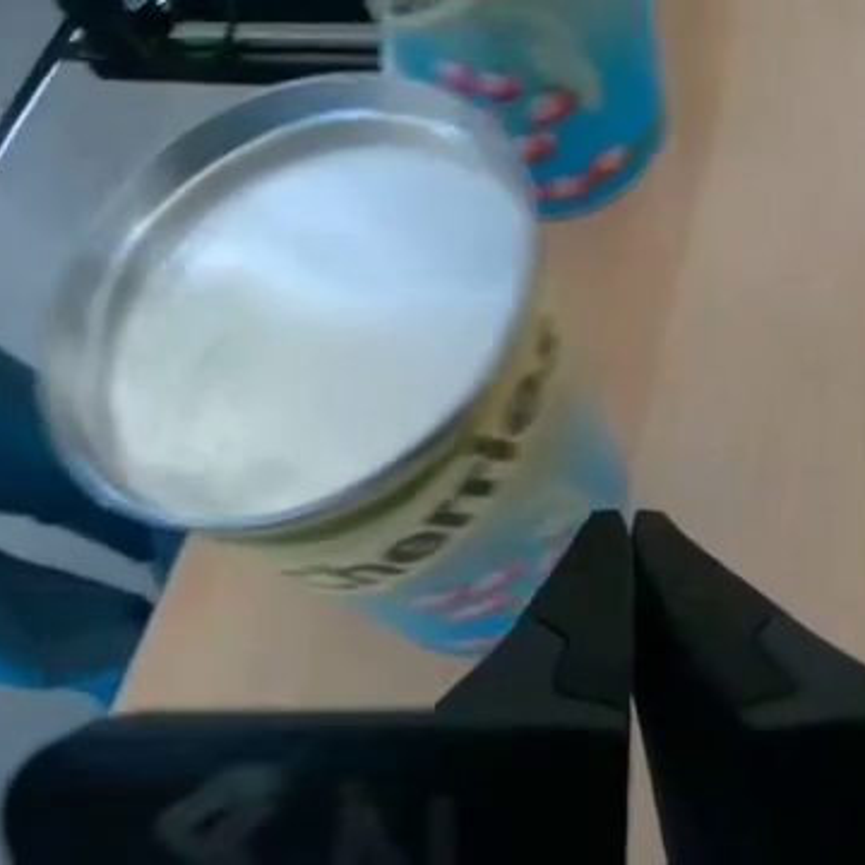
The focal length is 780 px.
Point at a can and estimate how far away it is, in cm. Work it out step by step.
Position in the image: (436, 532)
Edge pixels: (269, 559), (469, 106)
Span in the image = sqrt((469 - 269)^2 + (559 - 106)^2) = 495 px
Actual span: about 7.0 cm
Depth = focal length * actual span / span in the image = 780 * 7.0 / 495 = 11.0 cm
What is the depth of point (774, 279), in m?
0.191
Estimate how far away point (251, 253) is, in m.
0.112
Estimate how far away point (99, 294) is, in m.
0.112
